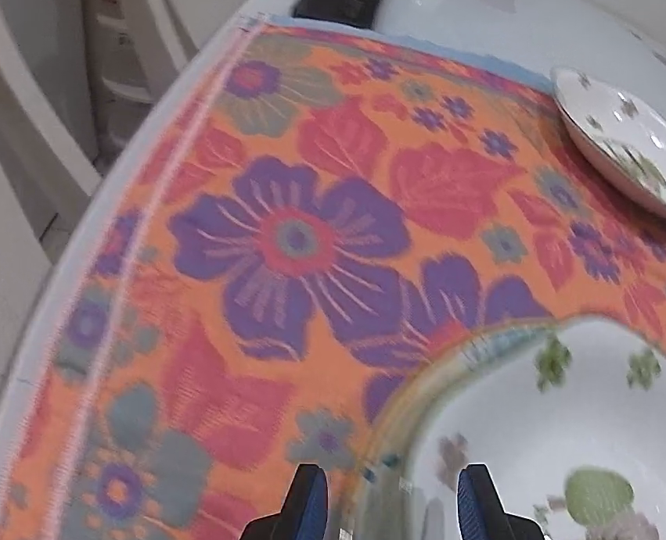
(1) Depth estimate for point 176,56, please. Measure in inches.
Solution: approx. 16.7 inches
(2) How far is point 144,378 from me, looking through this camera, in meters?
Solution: approx. 0.169 meters
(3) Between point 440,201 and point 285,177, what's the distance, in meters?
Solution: approx. 0.086 meters
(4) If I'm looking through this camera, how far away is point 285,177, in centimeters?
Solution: approx. 25.2 centimeters
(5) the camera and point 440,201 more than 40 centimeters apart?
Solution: nope
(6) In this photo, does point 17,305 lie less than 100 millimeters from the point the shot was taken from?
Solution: nope
